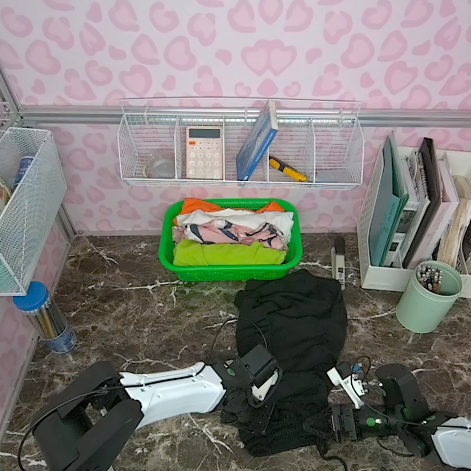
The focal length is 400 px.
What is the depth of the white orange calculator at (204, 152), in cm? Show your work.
Edges: (204, 125), (204, 179)
Real span ≈ 12.8 cm
Span in the image = 179 − 125 = 54 px
Distance from the camera = focal length × real span ÷ span in the image = 400 × 12.8 ÷ 54 = 94.8 cm
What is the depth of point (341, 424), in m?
0.736
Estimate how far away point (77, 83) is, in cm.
92.8
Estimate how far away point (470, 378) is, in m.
0.932
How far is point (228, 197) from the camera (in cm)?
118.5
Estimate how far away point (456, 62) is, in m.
0.900
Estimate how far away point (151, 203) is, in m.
1.194
